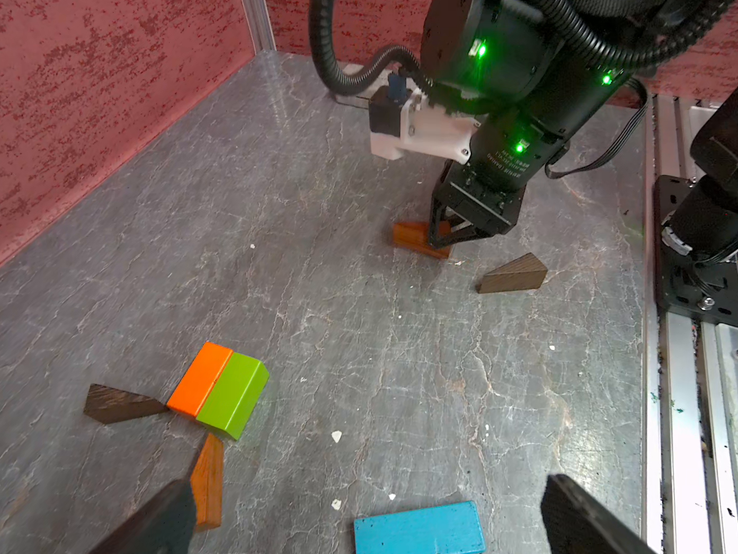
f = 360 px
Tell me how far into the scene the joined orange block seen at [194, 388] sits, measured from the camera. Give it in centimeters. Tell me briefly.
Approximately 30.6 cm.

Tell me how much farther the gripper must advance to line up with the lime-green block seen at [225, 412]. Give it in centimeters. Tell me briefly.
About 15.8 cm.

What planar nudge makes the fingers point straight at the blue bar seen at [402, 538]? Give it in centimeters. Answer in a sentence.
Jog 2.4 cm right and 17.0 cm down.

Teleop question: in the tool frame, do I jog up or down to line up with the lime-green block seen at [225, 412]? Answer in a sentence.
Move the gripper down.

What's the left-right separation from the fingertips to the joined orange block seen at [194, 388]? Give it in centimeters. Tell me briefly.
Probably 14.9 cm left.

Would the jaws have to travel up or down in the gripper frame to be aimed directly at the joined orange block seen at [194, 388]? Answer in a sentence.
Move the gripper down.

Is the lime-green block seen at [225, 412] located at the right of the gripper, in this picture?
No

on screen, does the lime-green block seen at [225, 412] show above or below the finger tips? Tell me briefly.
The lime-green block seen at [225, 412] appears above the finger tips in the camera image.

